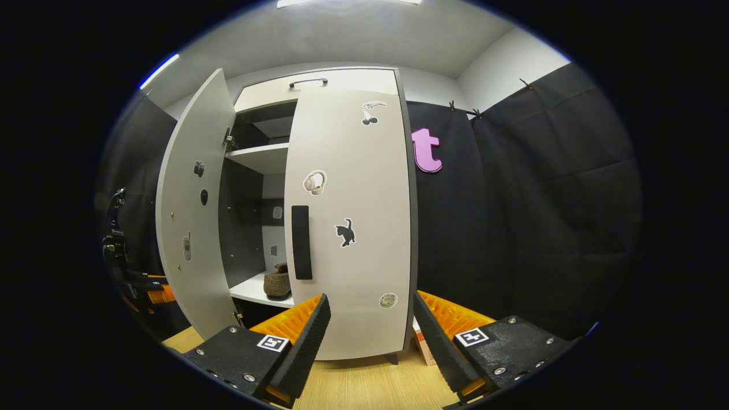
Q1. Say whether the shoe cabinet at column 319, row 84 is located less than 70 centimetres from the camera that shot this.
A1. Yep

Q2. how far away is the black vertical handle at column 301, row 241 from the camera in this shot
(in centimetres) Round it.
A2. Maybe 32 centimetres.

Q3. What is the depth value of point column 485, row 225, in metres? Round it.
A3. 0.91 metres or so.

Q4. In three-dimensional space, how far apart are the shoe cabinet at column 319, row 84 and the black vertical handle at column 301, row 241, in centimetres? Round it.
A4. I get 49 centimetres.

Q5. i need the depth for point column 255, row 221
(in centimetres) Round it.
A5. Estimated at 62 centimetres.

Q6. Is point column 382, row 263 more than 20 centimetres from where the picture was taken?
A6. Yep

